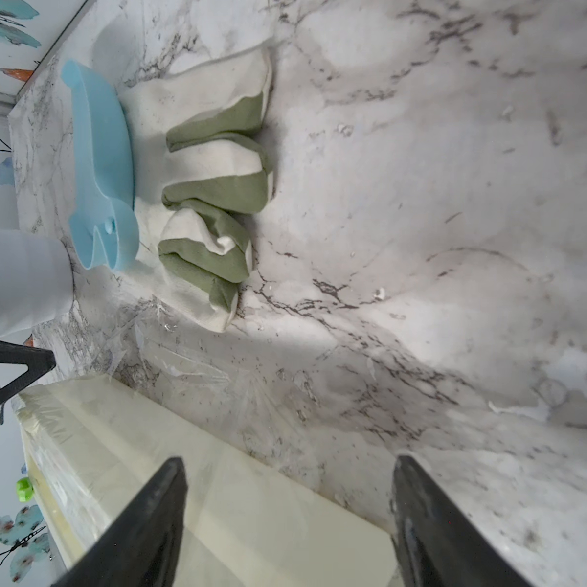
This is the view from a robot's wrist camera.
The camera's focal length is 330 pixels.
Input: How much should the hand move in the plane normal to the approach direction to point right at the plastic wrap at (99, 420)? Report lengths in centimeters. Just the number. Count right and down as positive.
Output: (-13.6, 10.3)
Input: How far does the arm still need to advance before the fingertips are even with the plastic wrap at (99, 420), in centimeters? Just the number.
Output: 11.6
